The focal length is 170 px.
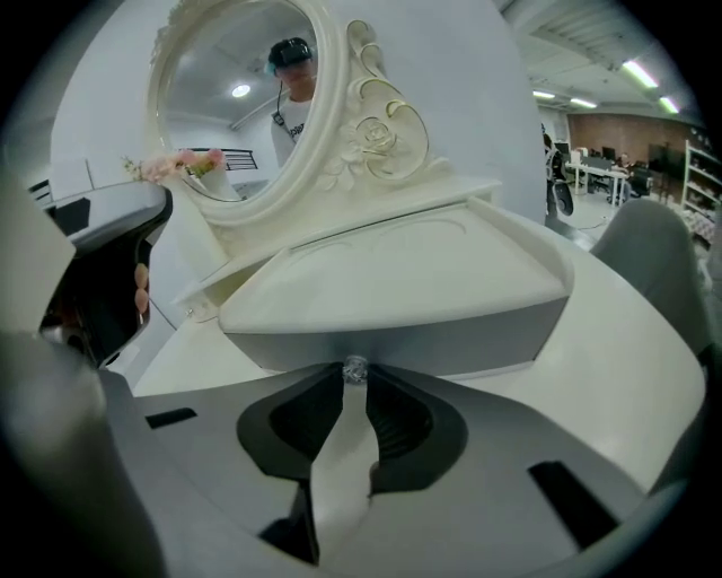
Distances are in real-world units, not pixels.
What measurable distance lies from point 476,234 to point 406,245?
0.053 m

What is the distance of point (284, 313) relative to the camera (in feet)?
0.354

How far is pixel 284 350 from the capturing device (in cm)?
12.3

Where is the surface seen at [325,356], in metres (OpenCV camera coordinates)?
(-0.025, 0.051, 0.115)

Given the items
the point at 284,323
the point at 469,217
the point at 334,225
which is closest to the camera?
the point at 284,323

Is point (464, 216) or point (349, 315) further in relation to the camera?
point (464, 216)

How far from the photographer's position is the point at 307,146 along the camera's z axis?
0.231 m

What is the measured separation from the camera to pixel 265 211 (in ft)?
0.982

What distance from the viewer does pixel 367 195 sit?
0.286 metres

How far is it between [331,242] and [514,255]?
7.10 inches

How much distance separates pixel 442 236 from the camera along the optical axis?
120 millimetres

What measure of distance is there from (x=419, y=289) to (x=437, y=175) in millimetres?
278

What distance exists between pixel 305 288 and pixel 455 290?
3.99 inches

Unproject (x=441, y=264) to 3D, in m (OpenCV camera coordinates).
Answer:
(0.048, -0.012, 0.094)

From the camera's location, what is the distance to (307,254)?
196mm

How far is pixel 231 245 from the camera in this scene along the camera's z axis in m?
0.355

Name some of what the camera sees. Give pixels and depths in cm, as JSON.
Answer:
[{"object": "drawer knob", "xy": [355, 369], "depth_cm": 10.4}]

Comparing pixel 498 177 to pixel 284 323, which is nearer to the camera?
pixel 284 323
